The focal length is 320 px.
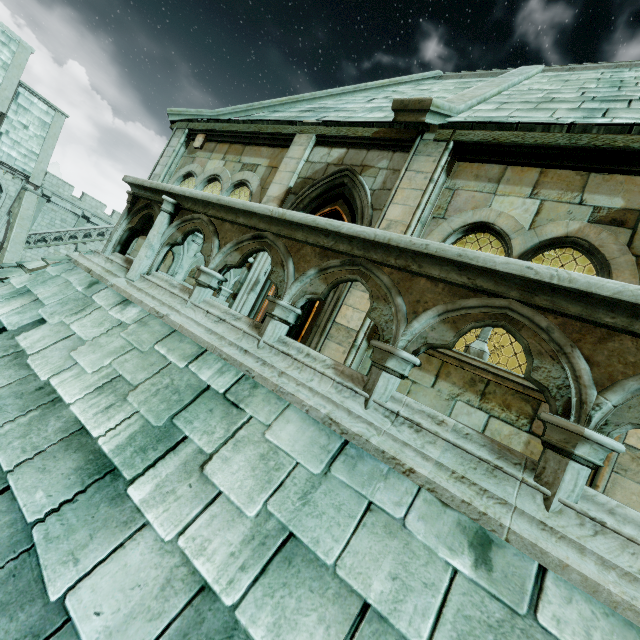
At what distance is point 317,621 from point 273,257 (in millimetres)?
2338

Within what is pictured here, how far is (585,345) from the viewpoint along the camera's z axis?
1.64m

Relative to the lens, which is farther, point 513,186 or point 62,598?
point 513,186

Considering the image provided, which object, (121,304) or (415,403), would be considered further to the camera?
(121,304)

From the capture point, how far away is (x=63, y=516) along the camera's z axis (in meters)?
1.60

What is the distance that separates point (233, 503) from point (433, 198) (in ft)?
15.5

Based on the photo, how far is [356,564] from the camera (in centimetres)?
137

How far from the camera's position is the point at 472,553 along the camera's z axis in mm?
1352

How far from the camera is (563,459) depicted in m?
1.52

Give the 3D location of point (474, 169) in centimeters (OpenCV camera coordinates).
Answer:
(225, -219, 466)

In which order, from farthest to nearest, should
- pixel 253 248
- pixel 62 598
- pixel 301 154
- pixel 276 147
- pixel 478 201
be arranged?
pixel 276 147 → pixel 301 154 → pixel 478 201 → pixel 253 248 → pixel 62 598

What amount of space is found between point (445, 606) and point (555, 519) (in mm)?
654

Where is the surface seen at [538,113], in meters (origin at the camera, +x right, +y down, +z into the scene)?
(3.32, -3.14, 4.86)

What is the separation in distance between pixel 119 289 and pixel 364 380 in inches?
108

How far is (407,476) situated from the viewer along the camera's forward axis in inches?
63.9

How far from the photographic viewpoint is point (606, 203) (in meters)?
3.80

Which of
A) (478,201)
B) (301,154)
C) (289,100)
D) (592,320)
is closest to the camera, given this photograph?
(592,320)

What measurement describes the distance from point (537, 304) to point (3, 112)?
33.4 meters

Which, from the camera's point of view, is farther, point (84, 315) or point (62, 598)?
point (84, 315)

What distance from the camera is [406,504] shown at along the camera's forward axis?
5.01 feet

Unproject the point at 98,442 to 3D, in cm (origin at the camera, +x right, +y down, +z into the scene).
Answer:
(-134, 74, 194)

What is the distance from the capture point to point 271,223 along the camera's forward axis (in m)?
2.83

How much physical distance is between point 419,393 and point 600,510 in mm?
2687
